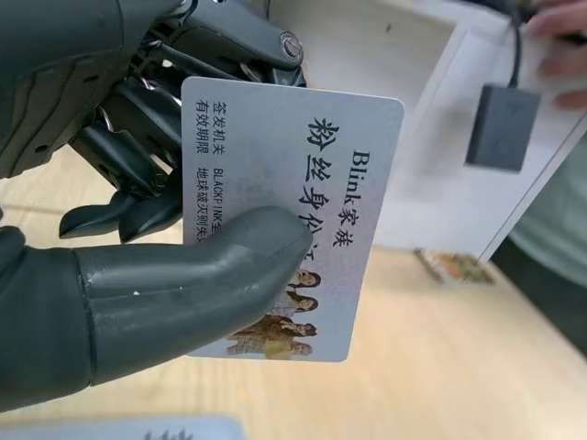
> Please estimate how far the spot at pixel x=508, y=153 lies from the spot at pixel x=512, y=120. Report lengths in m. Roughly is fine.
That's roughly 0.03 meters.
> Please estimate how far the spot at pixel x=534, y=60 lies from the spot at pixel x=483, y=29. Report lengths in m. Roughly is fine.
That's roughly 0.06 meters.
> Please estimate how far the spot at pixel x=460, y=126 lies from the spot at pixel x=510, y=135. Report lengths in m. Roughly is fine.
That's roughly 0.06 meters.
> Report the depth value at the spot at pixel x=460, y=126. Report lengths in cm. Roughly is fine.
That's 40 centimeters.
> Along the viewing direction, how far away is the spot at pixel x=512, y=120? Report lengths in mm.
Looks like 348 millimeters.
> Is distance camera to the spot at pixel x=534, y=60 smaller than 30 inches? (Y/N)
Y
